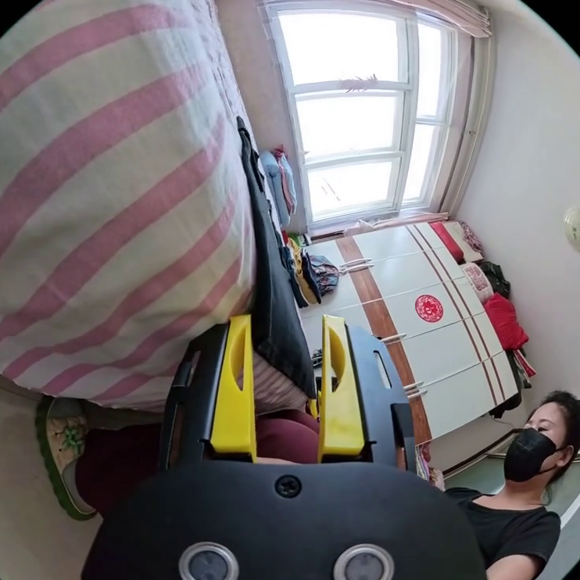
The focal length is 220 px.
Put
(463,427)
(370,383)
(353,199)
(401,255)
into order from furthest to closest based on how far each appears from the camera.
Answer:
(353,199)
(401,255)
(463,427)
(370,383)

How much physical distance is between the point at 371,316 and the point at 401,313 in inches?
12.43

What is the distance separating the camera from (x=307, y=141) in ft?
7.035

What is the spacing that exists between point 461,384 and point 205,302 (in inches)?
93.52

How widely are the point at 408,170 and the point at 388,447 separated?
339.0 cm

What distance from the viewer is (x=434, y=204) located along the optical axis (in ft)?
9.512

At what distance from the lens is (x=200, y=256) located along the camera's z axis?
114 millimetres

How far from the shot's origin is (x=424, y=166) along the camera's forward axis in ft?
8.502

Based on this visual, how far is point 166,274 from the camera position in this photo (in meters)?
0.100

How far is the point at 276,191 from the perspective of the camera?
1.765 meters

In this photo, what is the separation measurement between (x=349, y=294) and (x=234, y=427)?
229.2 cm

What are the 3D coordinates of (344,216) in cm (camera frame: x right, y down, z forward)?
(77.2, -105.9, 302.4)

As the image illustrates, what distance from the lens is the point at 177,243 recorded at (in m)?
0.097

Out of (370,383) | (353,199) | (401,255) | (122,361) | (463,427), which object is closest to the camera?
(370,383)

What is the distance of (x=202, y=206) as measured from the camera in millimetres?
102

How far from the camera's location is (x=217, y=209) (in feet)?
0.374

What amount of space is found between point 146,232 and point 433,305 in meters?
2.511

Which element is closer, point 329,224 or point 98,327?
point 98,327

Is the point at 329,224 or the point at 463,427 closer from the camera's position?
the point at 463,427

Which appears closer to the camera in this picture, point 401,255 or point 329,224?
point 401,255

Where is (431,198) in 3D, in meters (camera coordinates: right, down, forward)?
(2.166, -1.442, 2.858)

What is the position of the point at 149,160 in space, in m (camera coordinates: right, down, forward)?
(-0.053, -0.051, 0.067)

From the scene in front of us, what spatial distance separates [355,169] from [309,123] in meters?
0.863
